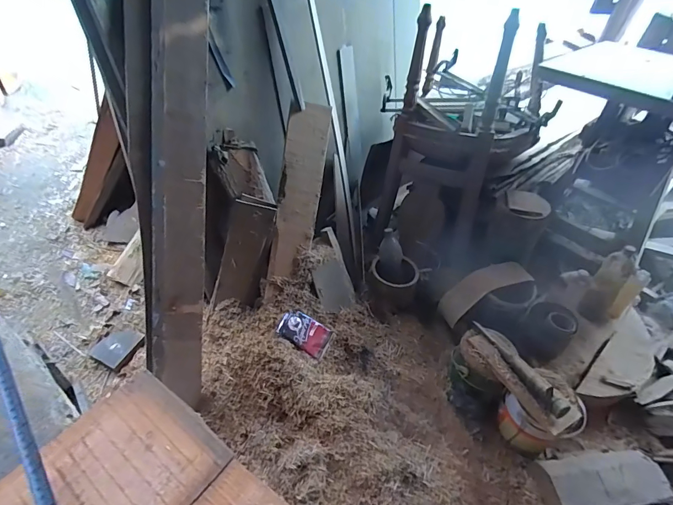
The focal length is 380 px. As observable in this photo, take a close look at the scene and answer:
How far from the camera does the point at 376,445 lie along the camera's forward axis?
95.9 cm

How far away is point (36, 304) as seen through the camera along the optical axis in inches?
53.49

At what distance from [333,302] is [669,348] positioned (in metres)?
1.246

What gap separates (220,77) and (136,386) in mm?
828

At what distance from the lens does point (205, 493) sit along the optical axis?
1.874 feet

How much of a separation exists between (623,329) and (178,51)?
5.560ft

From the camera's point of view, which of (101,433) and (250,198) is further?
(250,198)

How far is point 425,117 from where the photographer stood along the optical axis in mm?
1374

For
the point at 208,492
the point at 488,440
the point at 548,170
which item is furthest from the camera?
the point at 548,170

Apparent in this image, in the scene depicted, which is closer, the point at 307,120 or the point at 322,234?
the point at 307,120

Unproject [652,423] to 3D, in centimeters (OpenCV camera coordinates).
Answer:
(98.5, 53.4, 118.0)

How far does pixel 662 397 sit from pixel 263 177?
1.482 meters

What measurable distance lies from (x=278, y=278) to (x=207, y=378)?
13.74 inches

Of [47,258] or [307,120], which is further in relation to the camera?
[47,258]

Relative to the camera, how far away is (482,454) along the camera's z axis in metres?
1.056

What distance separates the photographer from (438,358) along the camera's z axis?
127.8 centimetres

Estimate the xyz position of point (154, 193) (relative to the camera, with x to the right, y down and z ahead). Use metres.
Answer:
(-0.442, -0.142, 0.917)

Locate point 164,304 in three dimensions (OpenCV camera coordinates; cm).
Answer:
(-43.5, 13.0, 95.6)

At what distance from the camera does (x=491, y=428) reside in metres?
1.103

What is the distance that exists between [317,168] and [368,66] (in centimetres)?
69.3

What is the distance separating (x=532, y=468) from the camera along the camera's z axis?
1.043m

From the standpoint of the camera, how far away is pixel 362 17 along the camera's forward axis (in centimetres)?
147.9

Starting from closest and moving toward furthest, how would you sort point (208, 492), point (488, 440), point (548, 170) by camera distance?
1. point (208, 492)
2. point (488, 440)
3. point (548, 170)
